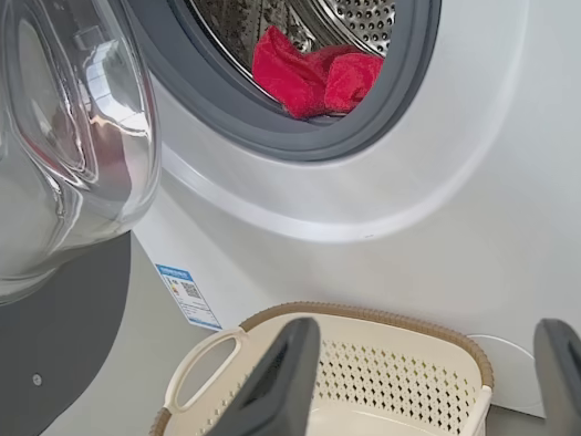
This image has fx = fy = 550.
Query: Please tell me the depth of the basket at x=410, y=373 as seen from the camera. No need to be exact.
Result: 0.53 m
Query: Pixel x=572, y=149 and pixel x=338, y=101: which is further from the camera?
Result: pixel x=338, y=101
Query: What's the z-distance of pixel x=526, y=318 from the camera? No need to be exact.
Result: 0.42 m
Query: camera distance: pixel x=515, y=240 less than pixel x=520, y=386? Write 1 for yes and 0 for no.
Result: 1
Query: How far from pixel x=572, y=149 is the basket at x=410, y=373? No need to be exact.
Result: 0.30 m
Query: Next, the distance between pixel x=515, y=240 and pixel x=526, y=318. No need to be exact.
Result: 0.08 m
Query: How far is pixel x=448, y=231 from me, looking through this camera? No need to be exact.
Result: 0.42 m
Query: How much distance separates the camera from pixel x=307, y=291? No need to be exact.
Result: 0.59 m
